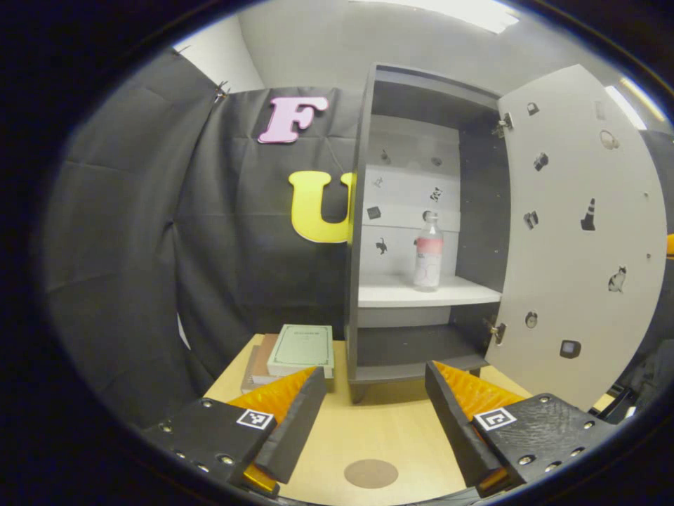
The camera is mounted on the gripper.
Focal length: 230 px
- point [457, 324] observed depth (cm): 63.6
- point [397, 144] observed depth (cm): 68.2
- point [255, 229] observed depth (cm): 85.2
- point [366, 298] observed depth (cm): 43.7
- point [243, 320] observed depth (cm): 86.1
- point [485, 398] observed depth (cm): 7.4
